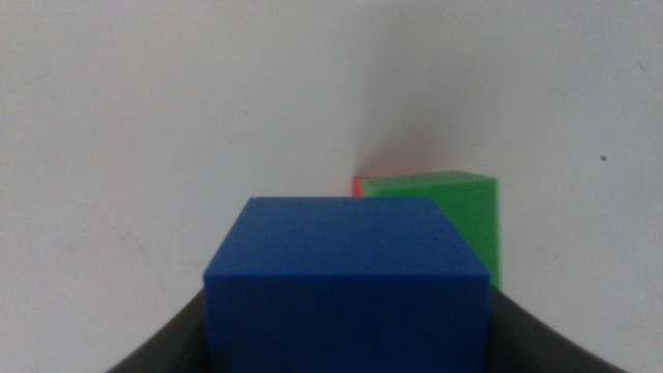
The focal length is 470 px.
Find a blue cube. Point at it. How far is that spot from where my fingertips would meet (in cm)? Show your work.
Where the fingertips would meet: at (346, 308), depth ≈ 11.9 cm
Blue cube: at (346, 278), depth ≈ 10.0 cm
Forward = object depth - fingertip depth = 10.0 - 11.9 = -1.9 cm
Right of the fingertips ≈ -0.1 cm
Down from the fingertips ≈ -1.2 cm
Total distance = √(forward² + right² + down²) = √((-1.9)² + (-0.1)² + (-1.2)²) = 2.2 cm
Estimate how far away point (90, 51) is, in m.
0.272
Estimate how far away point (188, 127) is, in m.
0.279
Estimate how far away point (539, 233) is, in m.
0.299
